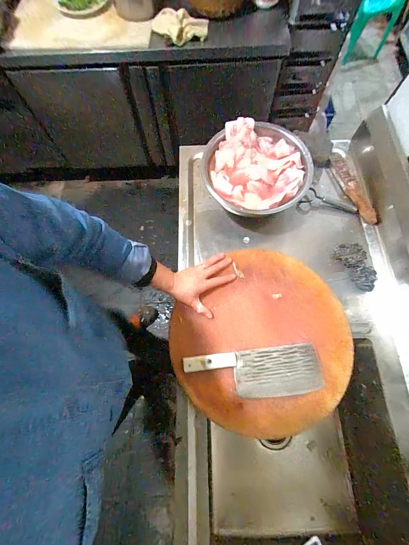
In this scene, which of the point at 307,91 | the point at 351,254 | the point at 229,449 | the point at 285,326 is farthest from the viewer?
the point at 307,91

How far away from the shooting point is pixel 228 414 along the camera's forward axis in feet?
1.631

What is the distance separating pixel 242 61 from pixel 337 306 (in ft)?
3.960

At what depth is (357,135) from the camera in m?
0.745

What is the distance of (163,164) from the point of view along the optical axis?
586mm

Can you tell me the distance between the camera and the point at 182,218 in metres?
0.673

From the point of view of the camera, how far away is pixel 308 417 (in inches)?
19.11

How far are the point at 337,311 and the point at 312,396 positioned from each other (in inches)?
7.94

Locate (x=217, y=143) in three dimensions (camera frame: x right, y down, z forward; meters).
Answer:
(0.035, -0.364, 0.668)

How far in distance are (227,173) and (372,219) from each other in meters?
0.430

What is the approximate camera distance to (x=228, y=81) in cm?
121.4

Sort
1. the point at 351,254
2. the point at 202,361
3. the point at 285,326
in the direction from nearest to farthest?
1. the point at 202,361
2. the point at 285,326
3. the point at 351,254

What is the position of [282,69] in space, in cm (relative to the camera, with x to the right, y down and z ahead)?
(40.6, -105.0, 122.9)

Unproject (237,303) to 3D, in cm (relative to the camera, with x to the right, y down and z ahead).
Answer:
(7.9, 7.4, 57.5)

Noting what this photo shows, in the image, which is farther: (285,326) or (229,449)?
(229,449)

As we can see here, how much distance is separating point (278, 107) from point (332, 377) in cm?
148.2

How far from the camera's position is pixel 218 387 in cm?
51.0

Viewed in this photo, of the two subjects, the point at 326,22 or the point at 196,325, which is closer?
the point at 196,325

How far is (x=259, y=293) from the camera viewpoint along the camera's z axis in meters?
0.583

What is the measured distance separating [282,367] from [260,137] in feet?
2.050

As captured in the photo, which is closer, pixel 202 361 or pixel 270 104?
pixel 202 361

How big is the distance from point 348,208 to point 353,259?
0.169 m

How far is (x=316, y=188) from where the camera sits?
2.359ft
